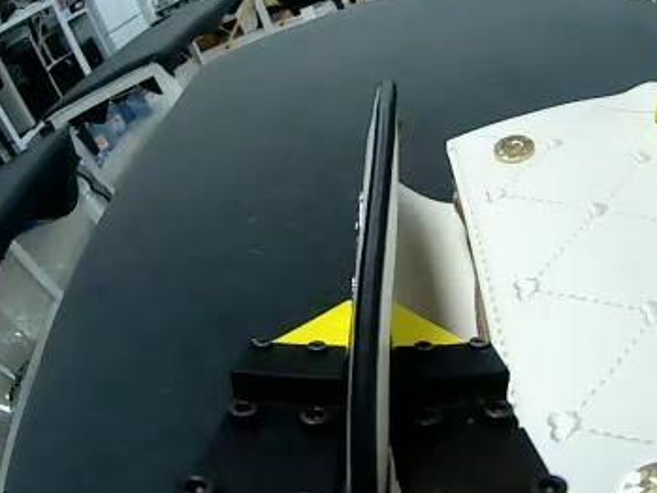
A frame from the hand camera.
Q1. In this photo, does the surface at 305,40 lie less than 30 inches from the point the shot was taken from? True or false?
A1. True.

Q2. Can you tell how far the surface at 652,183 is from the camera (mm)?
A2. Looks like 118 millimeters.

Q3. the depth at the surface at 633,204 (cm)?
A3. The depth is 11.8 centimeters.

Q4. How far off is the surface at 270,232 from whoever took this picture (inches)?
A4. Roughly 11.0 inches from the viewpoint.

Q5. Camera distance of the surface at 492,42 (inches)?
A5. About 14.1 inches from the camera.

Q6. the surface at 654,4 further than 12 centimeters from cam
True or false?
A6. True.

